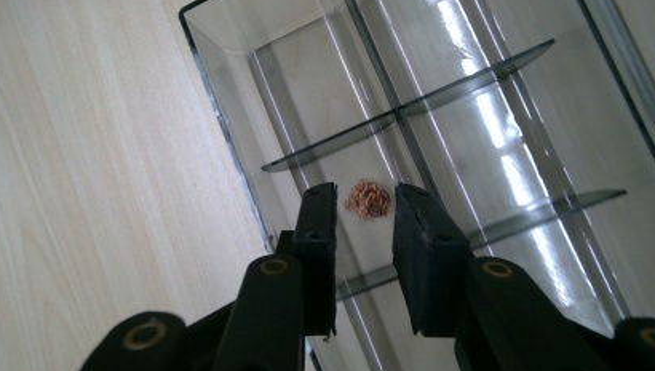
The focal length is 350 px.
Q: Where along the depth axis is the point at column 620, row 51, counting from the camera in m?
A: approximately 0.140 metres
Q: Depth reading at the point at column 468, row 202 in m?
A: approximately 0.151 metres
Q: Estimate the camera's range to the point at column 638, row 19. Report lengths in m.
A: approximately 0.141 metres
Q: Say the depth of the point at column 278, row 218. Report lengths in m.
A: approximately 0.165 metres
